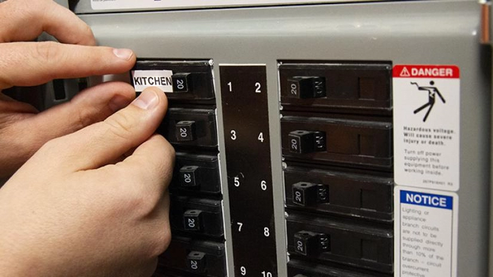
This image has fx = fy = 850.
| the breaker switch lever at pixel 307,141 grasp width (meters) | 0.011 |
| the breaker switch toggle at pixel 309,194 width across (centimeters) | 1.2 |
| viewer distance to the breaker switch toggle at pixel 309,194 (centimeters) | 44.5 |
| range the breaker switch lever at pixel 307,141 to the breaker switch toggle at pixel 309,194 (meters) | 0.028 |
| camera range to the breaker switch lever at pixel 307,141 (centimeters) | 43.8 |
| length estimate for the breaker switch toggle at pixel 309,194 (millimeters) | 18 |
